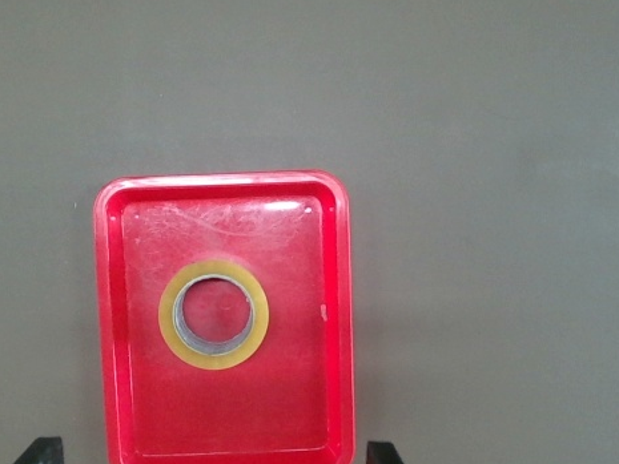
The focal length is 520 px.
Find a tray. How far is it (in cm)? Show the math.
Pixel: (144, 411)
Edges: (100, 334), (351, 325)
Span in pixels = √((351 - 100)² + (334 - 325)²) = 251 px
Physical span ≈ 26.7 cm
Depth = focal length × physical span / span in pixels = 520 × 26.7 / 251 = 55.3 cm
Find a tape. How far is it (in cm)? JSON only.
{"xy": [214, 315], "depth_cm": 57.1}
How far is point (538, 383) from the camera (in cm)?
58.0
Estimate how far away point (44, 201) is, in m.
0.563
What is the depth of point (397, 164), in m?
0.564
